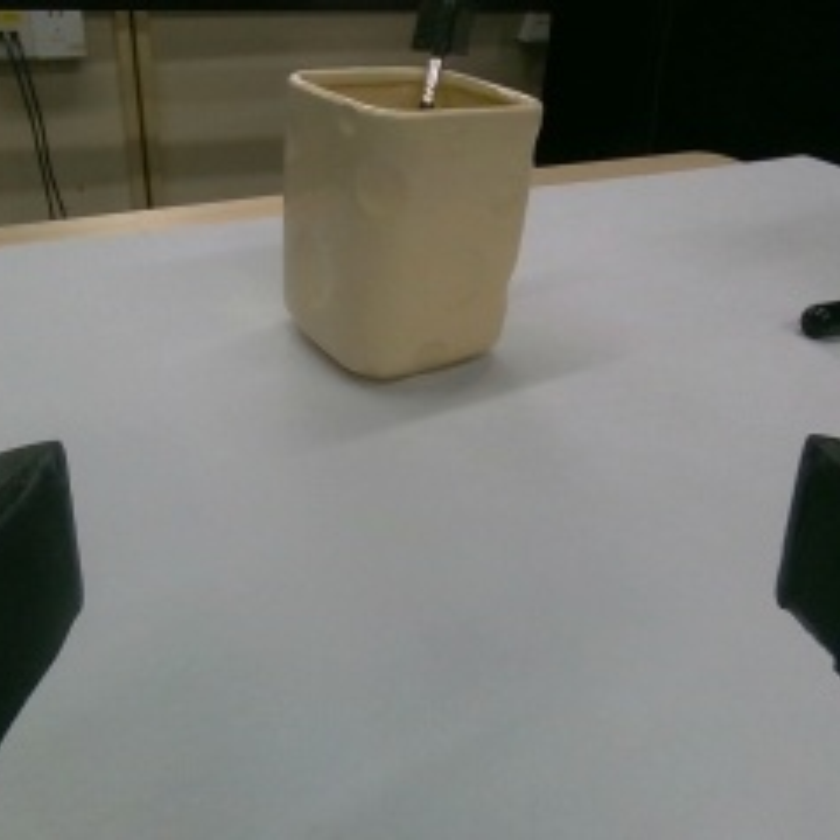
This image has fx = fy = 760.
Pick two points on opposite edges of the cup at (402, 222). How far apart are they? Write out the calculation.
Physical span ≈ 9.5 cm
Edge pixels: (285, 210), (518, 235)
Span in the image = √((518 − 285)² + (235 − 210)²) = 234 px
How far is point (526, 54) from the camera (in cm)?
176.9
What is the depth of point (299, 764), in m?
0.177
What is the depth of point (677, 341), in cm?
36.8
